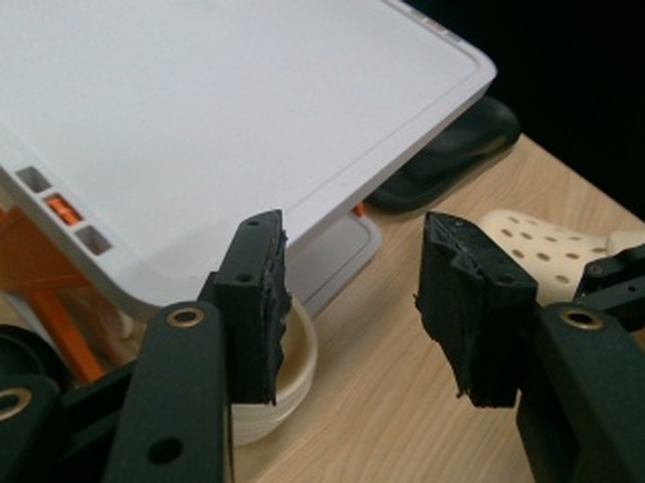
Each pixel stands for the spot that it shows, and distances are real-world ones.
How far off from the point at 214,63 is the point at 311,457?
223mm

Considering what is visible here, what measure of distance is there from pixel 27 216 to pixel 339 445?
21.8cm

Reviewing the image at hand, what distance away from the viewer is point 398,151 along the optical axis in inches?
6.90

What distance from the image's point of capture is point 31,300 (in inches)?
7.69

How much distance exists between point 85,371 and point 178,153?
134 mm

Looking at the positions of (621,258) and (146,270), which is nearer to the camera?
(146,270)

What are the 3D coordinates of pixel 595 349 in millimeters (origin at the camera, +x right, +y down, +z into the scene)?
(39, 16, 64)

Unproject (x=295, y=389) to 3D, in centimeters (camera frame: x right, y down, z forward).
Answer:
(-1.4, 7.4, 21.7)

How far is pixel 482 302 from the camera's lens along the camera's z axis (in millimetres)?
78

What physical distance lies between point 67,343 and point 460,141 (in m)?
0.36

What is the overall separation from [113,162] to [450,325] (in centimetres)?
10.8

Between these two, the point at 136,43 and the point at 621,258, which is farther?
the point at 621,258

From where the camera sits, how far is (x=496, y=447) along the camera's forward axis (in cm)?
30.1

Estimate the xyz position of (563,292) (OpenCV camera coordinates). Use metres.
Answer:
(0.175, 0.038, 0.322)

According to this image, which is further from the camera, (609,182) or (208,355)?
(609,182)

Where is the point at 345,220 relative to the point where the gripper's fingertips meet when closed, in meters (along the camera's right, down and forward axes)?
(0.012, -0.020, 0.257)

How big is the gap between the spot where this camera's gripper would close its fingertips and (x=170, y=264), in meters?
0.05

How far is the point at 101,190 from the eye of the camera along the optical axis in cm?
12.4

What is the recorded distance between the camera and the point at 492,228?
337 mm

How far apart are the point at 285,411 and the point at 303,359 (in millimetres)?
28

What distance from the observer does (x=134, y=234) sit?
0.391 ft

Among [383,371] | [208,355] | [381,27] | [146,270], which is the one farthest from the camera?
[383,371]

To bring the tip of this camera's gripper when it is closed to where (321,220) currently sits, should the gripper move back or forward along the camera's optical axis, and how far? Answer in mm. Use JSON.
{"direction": "forward", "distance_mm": 32}

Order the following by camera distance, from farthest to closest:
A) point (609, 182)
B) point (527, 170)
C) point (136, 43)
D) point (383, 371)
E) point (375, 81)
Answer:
point (609, 182) > point (527, 170) > point (383, 371) > point (375, 81) > point (136, 43)

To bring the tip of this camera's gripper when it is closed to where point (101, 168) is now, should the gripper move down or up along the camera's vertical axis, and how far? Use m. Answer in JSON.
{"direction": "up", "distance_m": 0.024}

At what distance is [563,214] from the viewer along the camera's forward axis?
1.614 feet

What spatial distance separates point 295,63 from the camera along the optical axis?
193mm
